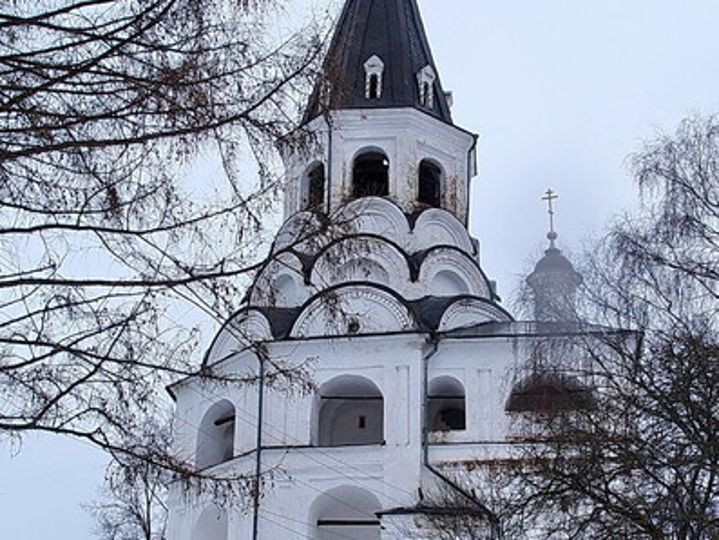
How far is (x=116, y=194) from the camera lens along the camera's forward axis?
8232 millimetres

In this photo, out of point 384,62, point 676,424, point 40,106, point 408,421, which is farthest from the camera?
point 384,62

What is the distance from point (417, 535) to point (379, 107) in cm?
1271

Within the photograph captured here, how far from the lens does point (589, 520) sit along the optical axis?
43.9ft

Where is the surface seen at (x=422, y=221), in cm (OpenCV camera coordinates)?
(172, -127, 3398)

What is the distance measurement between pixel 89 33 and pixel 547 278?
1433cm

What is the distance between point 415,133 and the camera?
115 feet

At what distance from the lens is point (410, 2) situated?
128 ft

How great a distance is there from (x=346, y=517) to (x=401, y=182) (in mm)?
9193

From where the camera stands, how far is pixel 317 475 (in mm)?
30109

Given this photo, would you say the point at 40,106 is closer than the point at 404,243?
Yes

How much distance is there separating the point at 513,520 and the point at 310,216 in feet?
35.1

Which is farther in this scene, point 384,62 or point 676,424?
point 384,62

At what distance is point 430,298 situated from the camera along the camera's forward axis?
32.6m

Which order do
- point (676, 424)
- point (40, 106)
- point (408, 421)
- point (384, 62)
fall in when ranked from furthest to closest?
point (384, 62) → point (408, 421) → point (676, 424) → point (40, 106)

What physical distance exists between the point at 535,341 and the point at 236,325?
6.87 m

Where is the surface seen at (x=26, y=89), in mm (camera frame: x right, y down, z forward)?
(-2003, -1076, 7954)

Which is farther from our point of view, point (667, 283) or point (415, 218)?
point (415, 218)

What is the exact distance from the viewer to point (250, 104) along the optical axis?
8488mm

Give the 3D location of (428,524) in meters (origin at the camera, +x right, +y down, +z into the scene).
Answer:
(1.47, 5.45, 26.64)

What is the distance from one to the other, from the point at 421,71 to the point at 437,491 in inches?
524

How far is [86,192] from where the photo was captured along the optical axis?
323 inches

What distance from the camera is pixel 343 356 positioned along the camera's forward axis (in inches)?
1218
